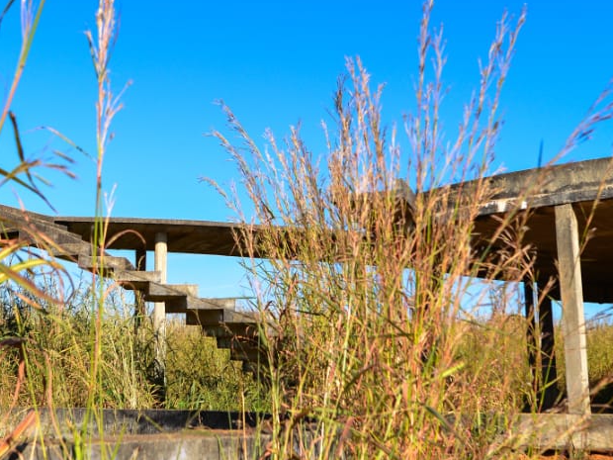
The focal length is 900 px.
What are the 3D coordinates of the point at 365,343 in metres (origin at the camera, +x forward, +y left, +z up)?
(2.44, -0.15, -0.30)

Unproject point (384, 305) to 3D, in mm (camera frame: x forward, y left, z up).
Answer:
(2487, -208, -204)

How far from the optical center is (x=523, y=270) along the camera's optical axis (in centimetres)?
307

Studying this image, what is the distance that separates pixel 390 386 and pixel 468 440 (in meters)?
0.38

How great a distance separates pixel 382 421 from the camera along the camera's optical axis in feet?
7.72

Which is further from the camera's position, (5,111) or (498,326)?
(498,326)

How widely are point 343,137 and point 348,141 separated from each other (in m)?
0.02

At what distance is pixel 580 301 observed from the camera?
8064 millimetres

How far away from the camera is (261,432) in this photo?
7.99 feet

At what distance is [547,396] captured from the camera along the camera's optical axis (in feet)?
39.1

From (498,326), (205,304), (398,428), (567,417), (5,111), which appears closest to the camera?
(5,111)

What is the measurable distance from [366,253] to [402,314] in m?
0.21

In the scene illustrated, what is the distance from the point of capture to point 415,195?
9.09 ft

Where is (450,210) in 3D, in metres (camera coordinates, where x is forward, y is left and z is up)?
(2.79, -0.43, 0.06)

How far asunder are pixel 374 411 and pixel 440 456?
268 mm

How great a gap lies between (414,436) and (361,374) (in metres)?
0.20

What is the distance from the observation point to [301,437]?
7.75 ft

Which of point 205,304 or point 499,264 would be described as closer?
point 499,264

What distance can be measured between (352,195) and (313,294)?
0.35m

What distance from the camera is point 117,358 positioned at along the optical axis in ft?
29.3

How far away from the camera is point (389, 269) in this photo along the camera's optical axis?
2.50m

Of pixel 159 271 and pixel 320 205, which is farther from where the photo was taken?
pixel 159 271

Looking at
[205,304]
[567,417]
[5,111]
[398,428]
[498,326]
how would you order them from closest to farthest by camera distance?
[5,111] → [398,428] → [498,326] → [567,417] → [205,304]
